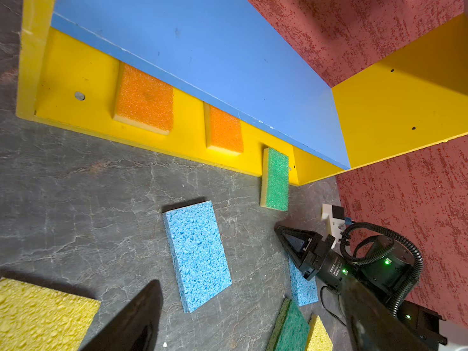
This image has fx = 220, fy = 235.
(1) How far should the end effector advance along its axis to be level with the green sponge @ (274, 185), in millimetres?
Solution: The green sponge @ (274, 185) is 324mm ahead.
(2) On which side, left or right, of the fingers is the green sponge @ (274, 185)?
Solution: Pretty sure it's right.
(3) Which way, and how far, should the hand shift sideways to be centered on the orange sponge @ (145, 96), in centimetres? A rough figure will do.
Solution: 14cm to the left.
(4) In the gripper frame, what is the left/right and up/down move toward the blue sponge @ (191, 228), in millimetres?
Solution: It's 81mm to the left and 117mm down in the gripper's frame.
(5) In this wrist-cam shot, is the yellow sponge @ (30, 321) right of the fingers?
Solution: no
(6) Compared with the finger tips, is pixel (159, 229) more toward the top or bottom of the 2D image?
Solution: Pixel (159, 229) is closer to the top edge than the finger tips.
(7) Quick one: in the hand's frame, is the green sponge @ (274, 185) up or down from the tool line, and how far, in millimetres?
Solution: The gripper should go 145mm down.
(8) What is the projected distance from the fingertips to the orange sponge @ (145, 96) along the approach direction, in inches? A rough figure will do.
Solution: 9in more.
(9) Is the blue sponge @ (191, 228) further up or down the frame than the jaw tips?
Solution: In the frame, the blue sponge @ (191, 228) appears further up.
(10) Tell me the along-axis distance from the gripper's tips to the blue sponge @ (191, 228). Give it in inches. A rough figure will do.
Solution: Roughly 7in.
